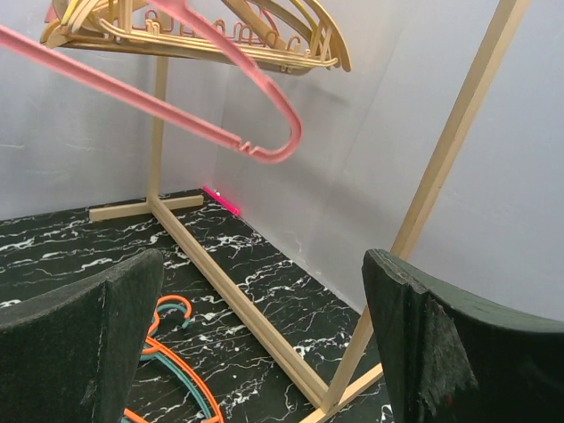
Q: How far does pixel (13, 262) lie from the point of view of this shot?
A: approximately 59.6cm
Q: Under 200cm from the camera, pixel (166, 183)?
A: yes
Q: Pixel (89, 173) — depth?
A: approximately 78.4cm
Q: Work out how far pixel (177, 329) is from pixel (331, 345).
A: approximately 25.9cm
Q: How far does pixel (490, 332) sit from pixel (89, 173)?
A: approximately 86.7cm
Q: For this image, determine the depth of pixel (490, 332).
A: approximately 6.4cm
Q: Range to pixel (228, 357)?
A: approximately 52.8cm
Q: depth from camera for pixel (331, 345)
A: approximately 59.7cm
